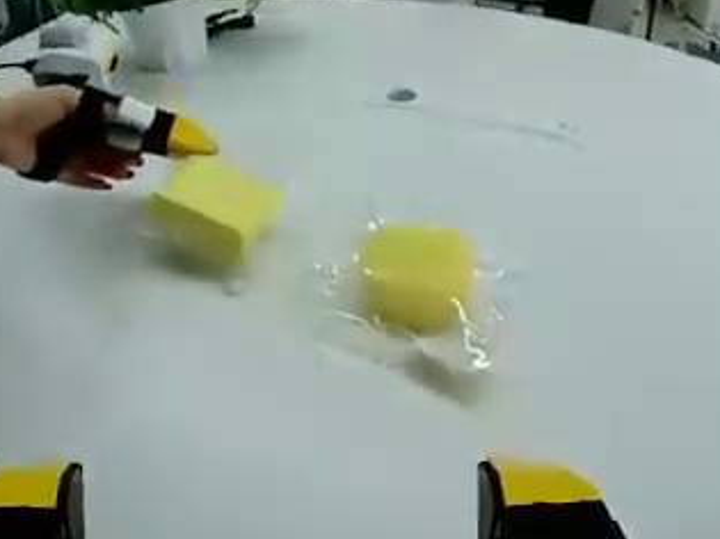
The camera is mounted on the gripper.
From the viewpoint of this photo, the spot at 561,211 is 429 millimetres away.
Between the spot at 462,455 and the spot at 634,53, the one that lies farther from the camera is the spot at 634,53.
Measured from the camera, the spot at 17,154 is 315 millimetres away.
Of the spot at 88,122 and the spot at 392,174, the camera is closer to the spot at 88,122.
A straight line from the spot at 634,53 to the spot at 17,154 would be 1041 millimetres long.
